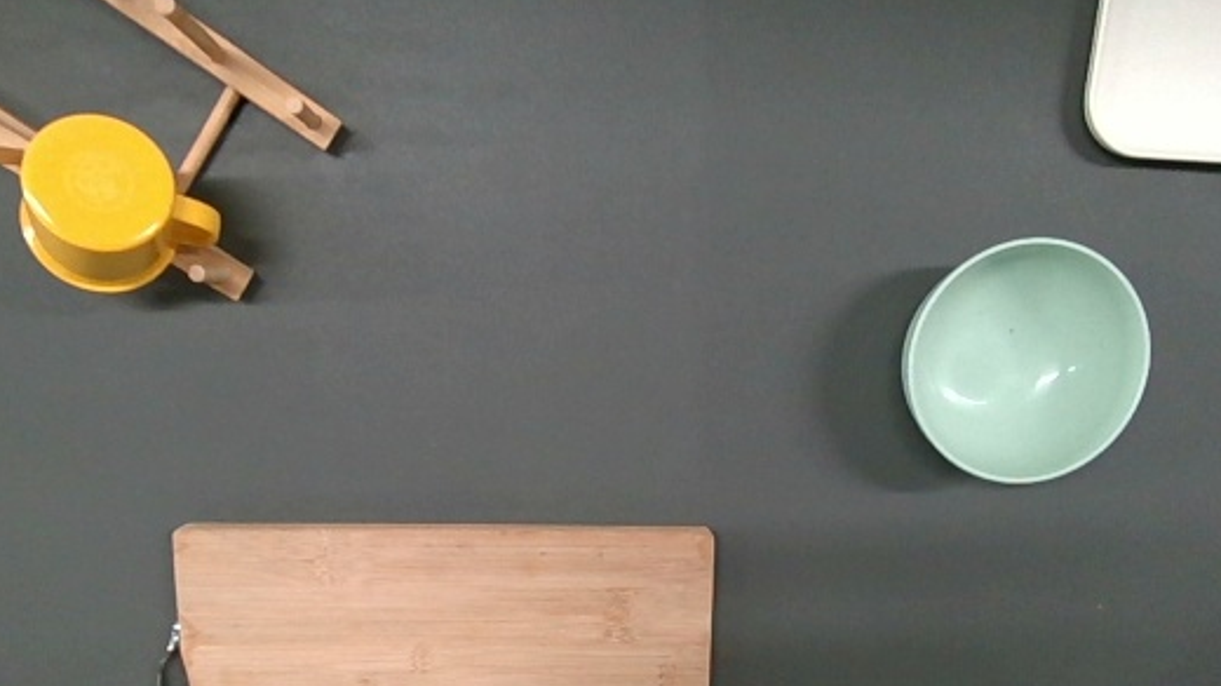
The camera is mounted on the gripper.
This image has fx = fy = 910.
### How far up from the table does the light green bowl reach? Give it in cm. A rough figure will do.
5

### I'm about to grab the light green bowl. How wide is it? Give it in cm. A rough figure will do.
13

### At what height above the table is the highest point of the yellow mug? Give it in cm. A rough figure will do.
12

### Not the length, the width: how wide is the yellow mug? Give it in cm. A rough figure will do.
9

